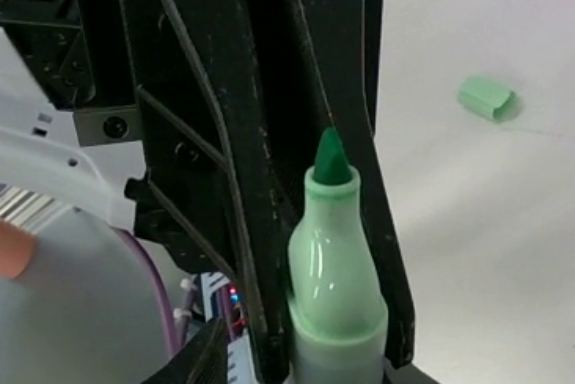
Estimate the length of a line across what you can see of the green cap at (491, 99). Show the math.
True size ~ 4.1 cm
Endpoints: (461, 87), (513, 108)
Apparent size = sqrt((513 - 461)**2 + (108 - 87)**2) = 56 px
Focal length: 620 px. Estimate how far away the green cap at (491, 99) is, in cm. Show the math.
Distance = focal length * true size / apparent size = 620 * 4.1 / 56 = 45.4 cm
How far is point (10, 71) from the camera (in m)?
0.269
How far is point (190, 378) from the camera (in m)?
0.106
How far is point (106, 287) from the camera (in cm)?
63.3
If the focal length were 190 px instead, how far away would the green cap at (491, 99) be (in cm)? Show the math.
Distance = focal length * true size / apparent size = 190 * 4.1 / 56 = 13.9 cm
